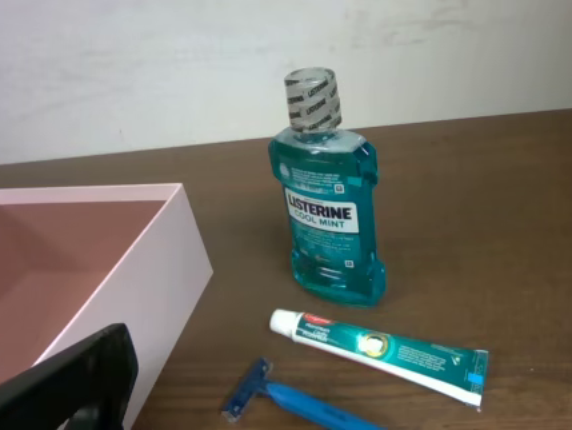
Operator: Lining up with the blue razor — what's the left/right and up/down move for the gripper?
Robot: Left 28 mm, down 153 mm
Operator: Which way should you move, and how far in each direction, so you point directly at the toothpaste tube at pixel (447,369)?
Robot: Right 63 mm, down 137 mm
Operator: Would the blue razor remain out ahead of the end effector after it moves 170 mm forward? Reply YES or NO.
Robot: NO
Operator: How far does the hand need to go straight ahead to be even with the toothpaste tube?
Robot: About 121 mm
